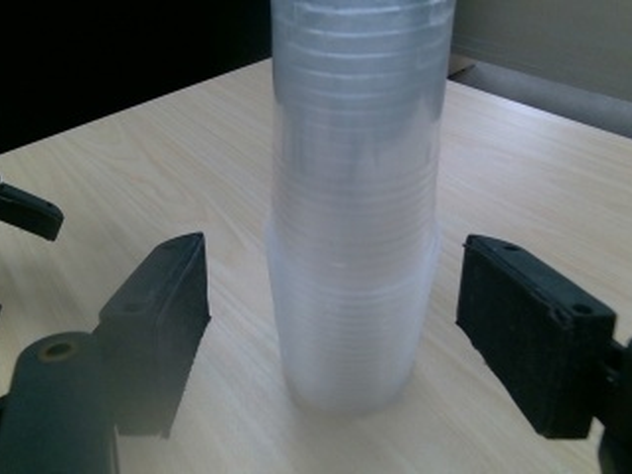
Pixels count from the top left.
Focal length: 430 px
i need the depth for point (473,26)
Measure in centimeters. Digits only. -> 166.8
Quick check: how far is point (287,253) from point (473,26)? Measure in centimeters. Digits only. -> 181.7
Estimate depth: point (546,44). Measure in centimeters. Digits only. -> 149.6
Tell me how far into the scene point (311,332) sits, measured from the camera. Measure in centimeters. Digits only. -> 17.6
Which is further into the scene, point (557,62) or point (287,253)? -> point (557,62)
From this vantage point, how far off is point (346,374)? Measure in centimeters. Digits only. -> 18.7
How distant is point (546,44) from point (346,374)? Measure in centimeters. Digits only. -> 168.1
Tell me the distance from the viewpoint to point (411,117). Measure in centimeters. Digits only. -> 12.3
